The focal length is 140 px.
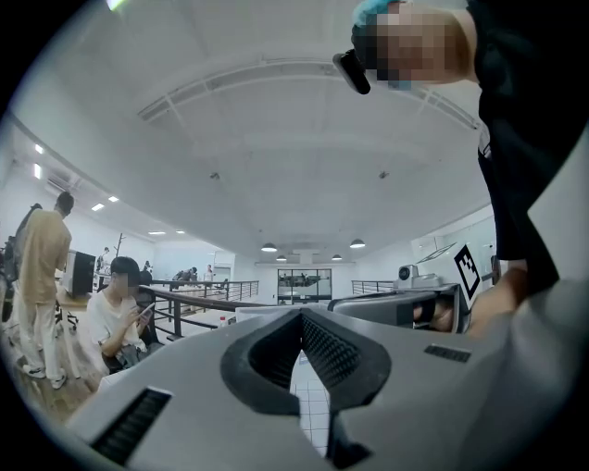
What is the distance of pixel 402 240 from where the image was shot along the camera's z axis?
3781 mm

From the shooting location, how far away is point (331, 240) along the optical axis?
683.5cm

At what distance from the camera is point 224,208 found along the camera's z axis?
4.053 m

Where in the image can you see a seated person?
(119, 317)

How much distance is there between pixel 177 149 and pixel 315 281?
775.5cm

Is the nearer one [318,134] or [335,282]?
[318,134]

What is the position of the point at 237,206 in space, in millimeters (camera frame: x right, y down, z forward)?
(-1885, -957, 4418)

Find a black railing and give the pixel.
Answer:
(182, 310)

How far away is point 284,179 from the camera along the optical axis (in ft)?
10.961

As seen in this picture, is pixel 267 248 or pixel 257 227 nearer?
pixel 267 248

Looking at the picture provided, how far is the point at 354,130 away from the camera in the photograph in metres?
2.013

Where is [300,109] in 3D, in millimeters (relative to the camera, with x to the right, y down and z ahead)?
(87, -1962, 1754)

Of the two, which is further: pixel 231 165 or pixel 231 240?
pixel 231 240

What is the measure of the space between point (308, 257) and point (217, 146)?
19.452ft

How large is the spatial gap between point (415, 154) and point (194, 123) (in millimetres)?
4311

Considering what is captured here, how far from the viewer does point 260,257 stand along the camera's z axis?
25.695 ft

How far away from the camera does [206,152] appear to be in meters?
2.376

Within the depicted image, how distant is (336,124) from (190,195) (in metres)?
3.344

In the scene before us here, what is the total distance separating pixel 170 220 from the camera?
2397 millimetres
